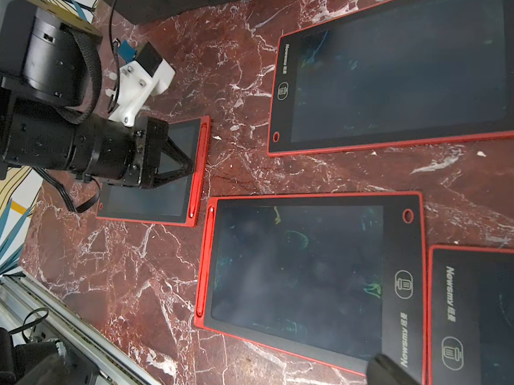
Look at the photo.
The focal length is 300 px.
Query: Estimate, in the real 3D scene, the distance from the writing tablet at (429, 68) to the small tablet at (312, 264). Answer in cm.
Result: 19 centimeters
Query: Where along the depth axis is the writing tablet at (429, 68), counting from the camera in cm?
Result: 27 centimeters
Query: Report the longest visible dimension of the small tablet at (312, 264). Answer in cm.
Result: 22 centimeters
